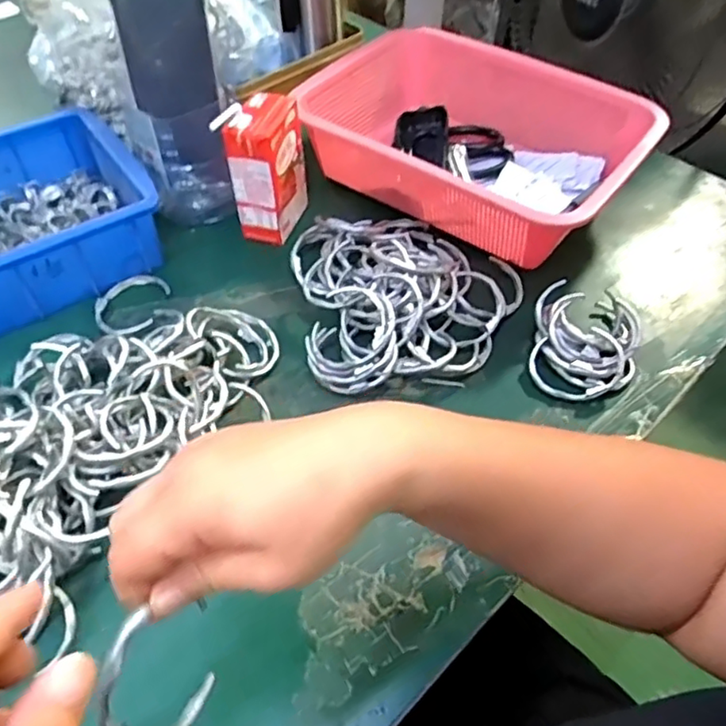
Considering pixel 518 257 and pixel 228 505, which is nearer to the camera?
pixel 228 505

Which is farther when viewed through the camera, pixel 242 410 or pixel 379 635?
pixel 242 410

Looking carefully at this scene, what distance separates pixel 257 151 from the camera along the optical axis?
49.3 centimetres

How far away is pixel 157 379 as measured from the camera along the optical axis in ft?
1.410

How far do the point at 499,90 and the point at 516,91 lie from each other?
1.8 cm

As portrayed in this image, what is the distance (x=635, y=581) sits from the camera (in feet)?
0.958

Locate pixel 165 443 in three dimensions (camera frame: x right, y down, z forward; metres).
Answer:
(-0.127, 0.052, 0.396)

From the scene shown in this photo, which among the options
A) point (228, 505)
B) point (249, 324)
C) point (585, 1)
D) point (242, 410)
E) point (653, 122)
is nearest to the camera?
point (228, 505)

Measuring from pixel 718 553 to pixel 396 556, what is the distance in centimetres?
17.5

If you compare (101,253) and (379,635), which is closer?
(379,635)

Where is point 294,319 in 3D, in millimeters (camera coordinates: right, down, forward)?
(-56, -35, 505)

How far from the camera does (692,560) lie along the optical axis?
0.942 feet

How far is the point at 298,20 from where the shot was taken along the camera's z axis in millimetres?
664

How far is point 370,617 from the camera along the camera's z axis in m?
0.356

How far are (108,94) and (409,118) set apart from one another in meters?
0.289

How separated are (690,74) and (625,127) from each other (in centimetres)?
14.2

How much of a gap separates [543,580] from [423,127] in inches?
18.39

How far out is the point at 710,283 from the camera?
521 millimetres

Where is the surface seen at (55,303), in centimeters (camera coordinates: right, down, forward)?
(-24.9, -4.8, 50.2)

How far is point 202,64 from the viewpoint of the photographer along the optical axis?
0.525 metres

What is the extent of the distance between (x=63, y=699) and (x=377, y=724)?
196 millimetres

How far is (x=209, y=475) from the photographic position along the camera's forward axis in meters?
0.217

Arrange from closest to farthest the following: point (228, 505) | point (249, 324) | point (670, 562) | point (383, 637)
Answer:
point (228, 505)
point (670, 562)
point (383, 637)
point (249, 324)
